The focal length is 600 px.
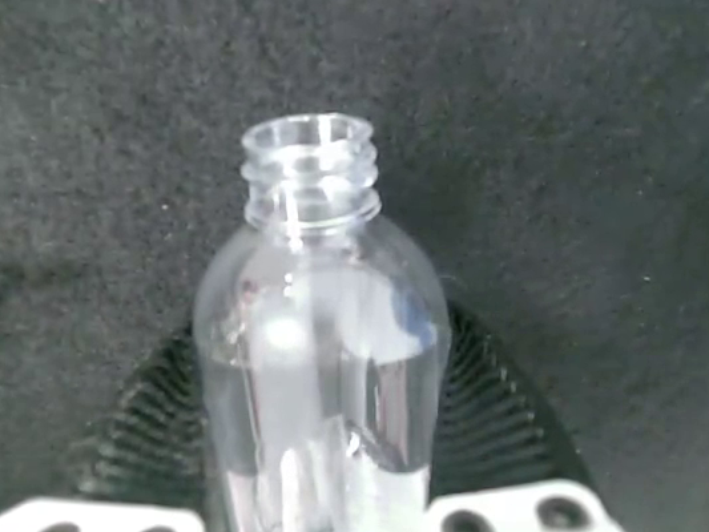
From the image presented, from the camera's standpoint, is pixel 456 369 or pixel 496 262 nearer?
pixel 456 369

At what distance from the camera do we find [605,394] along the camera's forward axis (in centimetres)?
15.1

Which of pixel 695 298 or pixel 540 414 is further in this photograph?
pixel 695 298

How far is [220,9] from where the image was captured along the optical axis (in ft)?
0.362

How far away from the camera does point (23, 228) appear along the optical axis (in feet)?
0.426

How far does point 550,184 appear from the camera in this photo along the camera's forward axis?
126 mm

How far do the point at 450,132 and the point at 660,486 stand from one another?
0.381 feet

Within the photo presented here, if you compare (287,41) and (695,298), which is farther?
(695,298)

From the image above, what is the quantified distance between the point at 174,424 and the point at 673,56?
11.3 cm

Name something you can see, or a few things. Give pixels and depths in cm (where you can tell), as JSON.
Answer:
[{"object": "clear plastic bottle", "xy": [321, 275]}, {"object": "black cloth desk", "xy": [607, 89], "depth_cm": 11.8}]

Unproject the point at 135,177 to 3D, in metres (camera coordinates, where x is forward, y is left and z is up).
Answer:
(0.125, 0.045, 0.018)

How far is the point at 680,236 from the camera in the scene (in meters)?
0.132

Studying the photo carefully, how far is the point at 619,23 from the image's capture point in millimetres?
112

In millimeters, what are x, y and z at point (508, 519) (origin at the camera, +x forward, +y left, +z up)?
(78, -20, -32)

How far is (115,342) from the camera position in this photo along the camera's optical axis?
144 mm

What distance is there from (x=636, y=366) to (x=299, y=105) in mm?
101

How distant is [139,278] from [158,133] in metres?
0.034

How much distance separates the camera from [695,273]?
0.136 meters
